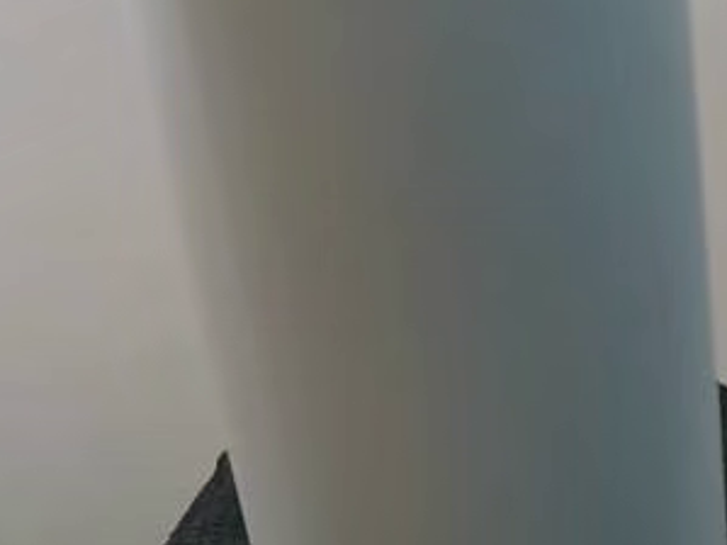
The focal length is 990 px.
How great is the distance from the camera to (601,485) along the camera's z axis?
55 mm

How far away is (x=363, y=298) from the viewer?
5.5 centimetres

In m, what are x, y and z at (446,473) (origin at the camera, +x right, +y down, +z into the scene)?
(0.005, 0.011, 0.055)

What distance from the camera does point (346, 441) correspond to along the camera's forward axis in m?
0.056

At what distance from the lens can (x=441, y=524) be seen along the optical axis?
0.056 metres

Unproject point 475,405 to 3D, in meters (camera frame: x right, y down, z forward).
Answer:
(0.006, 0.007, 0.054)

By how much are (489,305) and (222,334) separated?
0.016 meters

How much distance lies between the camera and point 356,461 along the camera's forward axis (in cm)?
5.6

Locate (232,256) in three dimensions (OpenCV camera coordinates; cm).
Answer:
(-0.8, -0.1, 5.8)

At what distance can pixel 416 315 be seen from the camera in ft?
0.179

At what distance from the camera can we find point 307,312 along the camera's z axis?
5.6 centimetres

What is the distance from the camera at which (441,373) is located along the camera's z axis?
55 mm

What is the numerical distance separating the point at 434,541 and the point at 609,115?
0.026 m

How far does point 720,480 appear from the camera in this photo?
0.060 meters

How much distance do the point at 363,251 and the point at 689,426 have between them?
22 mm
